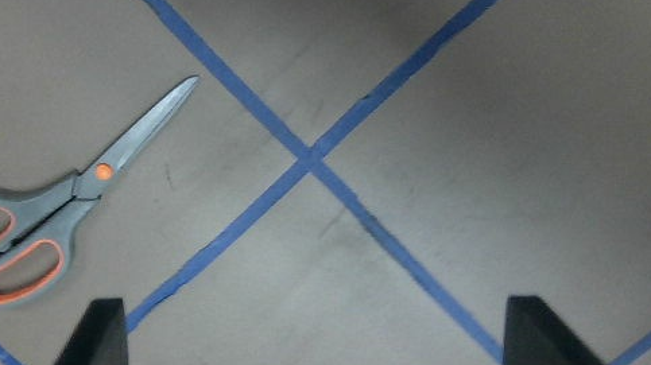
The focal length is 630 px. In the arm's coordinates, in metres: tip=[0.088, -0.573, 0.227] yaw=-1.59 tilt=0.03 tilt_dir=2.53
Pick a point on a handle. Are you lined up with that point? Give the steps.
Handle: pixel (53, 235)
Where the gripper would land: (304, 128)
Error right in the picture ≈ -0.156 m
Error up in the picture ≈ -0.063 m
Picture right, in the arm's axes = (cos(yaw), sin(yaw)) = (cos(-1.59), sin(-1.59)) = (-0.019, -1.000)
Picture up, in the arm's axes = (-sin(yaw), cos(yaw)) = (1.000, -0.019)
Move = error right * picture right + error up * picture up = -0.156 * (-0.019, -1.000) + (-0.063) * (1.000, -0.019) = (-0.060, 0.157) m
New position = tip + move = (0.088, -0.573) + (-0.060, 0.157) = (0.028, -0.416) m
Length of the move = sqrt((-0.060)^2 + 0.157^2) = 0.168 m
Lined up (within 0.02 m)? 0.168 >= 0.02, so no
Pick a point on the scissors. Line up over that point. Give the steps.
Scissors: pixel (26, 228)
Where the gripper would land: (304, 128)
Error right in the picture ≈ -0.172 m
Error up in the picture ≈ -0.058 m
Picture right, in the arm's axes = (cos(yaw), sin(yaw)) = (cos(-1.59), sin(-1.59)) = (-0.019, -1.000)
Picture up, in the arm's axes = (-sin(yaw), cos(yaw)) = (1.000, -0.019)
Move = error right * picture right + error up * picture up = -0.172 * (-0.019, -1.000) + (-0.058) * (1.000, -0.019) = (-0.055, 0.173) m
New position = tip + move = (0.088, -0.573) + (-0.055, 0.173) = (0.033, -0.400) m
Length of the move = sqrt((-0.055)^2 + 0.173^2) = 0.182 m
Lined up already (within 0.02 m)? 0.182 >= 0.02, so no
